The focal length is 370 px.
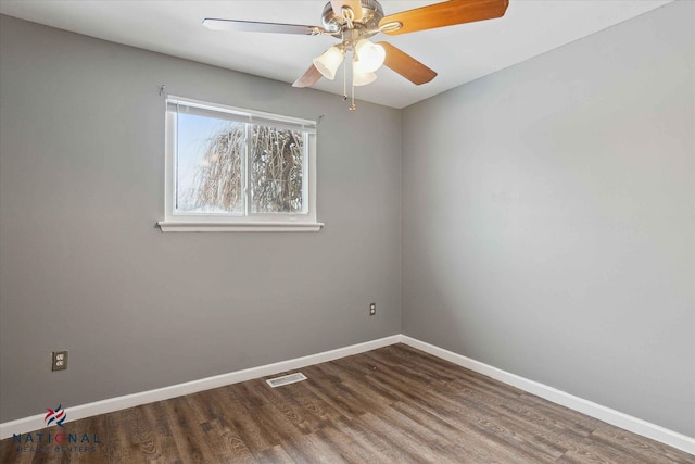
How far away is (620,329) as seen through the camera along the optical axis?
222 centimetres

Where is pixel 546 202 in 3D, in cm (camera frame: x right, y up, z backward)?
(139, 20, -257)

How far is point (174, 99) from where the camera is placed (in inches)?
102

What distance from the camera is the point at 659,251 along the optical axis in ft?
6.75

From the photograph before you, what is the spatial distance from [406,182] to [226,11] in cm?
222

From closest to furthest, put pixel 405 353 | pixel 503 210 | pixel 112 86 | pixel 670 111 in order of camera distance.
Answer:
pixel 670 111 → pixel 112 86 → pixel 503 210 → pixel 405 353

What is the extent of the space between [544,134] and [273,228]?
6.97 ft

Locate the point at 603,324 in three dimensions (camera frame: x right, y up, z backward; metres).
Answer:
(1.59, -0.57, -2.29)

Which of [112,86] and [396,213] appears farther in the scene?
[396,213]

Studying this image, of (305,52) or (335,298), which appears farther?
(335,298)

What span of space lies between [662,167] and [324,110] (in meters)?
2.42

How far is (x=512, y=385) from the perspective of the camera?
9.11ft

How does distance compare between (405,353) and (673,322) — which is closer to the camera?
(673,322)

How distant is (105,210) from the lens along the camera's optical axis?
237cm

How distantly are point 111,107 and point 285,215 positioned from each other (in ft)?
4.63

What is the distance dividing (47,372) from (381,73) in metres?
3.01

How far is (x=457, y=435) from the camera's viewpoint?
2139 millimetres

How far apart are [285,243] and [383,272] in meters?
1.13

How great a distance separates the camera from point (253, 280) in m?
2.92

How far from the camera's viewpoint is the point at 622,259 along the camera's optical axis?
2203 mm

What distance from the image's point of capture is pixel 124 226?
243cm

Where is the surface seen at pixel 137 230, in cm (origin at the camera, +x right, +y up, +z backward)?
(-141, 1, -247)

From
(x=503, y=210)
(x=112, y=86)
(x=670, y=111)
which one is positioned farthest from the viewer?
(x=503, y=210)
